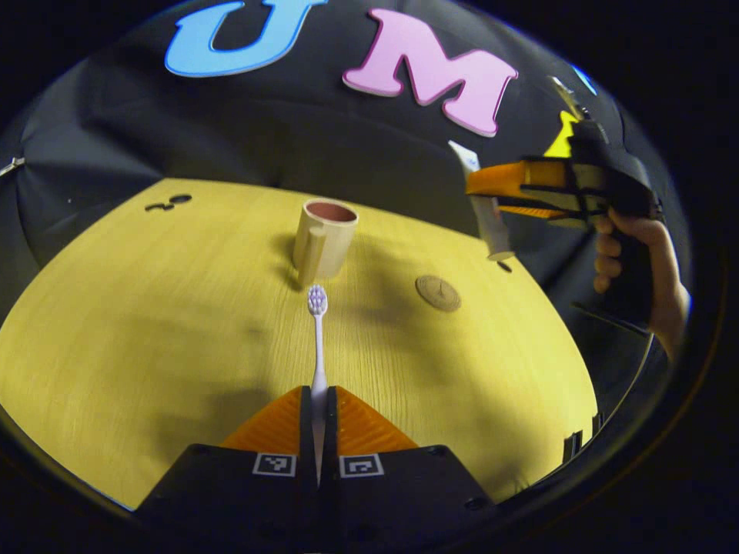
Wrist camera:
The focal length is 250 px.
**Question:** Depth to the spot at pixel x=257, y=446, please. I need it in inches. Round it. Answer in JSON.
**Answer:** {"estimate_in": 3}

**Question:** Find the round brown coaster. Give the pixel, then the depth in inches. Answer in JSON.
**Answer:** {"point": [437, 294], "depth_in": 16}

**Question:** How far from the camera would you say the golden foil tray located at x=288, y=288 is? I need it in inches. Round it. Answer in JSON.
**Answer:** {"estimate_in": null}

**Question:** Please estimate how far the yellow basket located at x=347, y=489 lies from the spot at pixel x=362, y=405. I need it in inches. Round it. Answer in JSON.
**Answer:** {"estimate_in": null}

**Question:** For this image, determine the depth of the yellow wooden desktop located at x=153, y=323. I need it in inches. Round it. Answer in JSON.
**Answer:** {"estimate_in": 7}

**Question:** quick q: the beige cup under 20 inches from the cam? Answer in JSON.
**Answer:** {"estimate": true}

